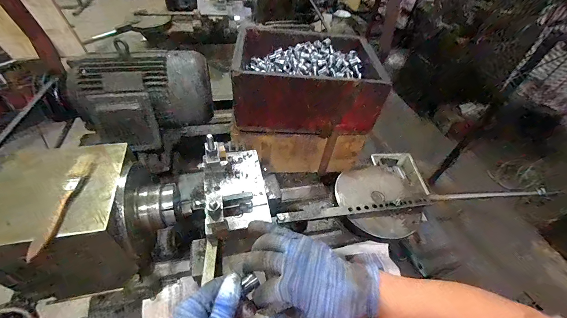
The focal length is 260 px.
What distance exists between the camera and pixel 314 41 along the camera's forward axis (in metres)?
0.705

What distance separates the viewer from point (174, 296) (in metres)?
0.512

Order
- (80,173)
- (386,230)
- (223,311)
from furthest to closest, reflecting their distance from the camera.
(386,230), (80,173), (223,311)

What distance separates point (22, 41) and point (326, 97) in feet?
2.717

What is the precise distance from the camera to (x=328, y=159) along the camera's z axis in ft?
2.440

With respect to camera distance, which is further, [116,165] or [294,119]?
[294,119]

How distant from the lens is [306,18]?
1.215 m

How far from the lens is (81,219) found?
32.5 centimetres

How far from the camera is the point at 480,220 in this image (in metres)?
0.648

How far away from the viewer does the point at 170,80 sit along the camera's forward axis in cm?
60.2

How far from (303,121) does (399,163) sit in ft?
1.284

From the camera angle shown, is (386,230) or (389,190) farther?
(389,190)

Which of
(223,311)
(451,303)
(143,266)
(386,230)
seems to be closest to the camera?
(223,311)

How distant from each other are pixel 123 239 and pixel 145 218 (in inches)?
1.92

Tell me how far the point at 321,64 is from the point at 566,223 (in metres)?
0.621

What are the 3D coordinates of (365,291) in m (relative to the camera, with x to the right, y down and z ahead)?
(0.082, 0.132, 0.255)

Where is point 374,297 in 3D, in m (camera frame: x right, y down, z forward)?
(0.090, 0.138, 0.255)

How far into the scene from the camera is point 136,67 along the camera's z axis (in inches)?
23.49

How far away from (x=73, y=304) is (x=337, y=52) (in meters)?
0.822

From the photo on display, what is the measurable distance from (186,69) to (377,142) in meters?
0.657

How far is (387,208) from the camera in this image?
21.25 inches

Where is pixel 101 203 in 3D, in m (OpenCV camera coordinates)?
(-0.239, 0.059, 0.339)

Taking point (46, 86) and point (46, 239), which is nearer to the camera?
point (46, 239)
